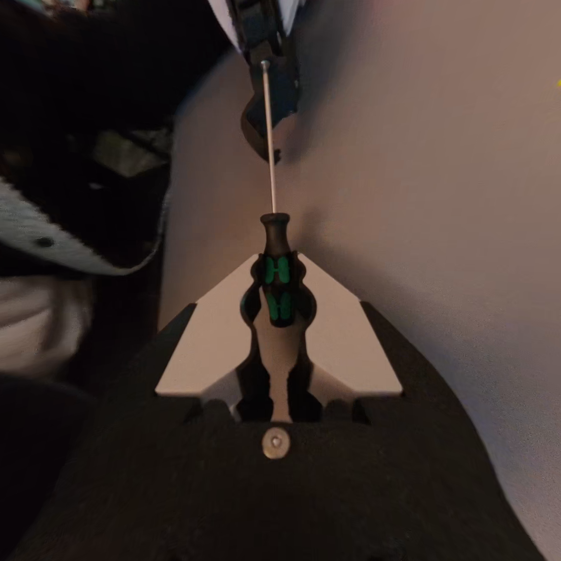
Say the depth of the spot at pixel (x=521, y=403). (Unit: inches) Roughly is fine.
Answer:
Looking through the camera, the spot at pixel (x=521, y=403) is about 3 in away.
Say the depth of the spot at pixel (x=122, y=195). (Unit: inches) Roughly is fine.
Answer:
Looking through the camera, the spot at pixel (x=122, y=195) is about 14 in away.
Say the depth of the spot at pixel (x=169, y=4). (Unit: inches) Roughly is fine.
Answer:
Looking through the camera, the spot at pixel (x=169, y=4) is about 10 in away.
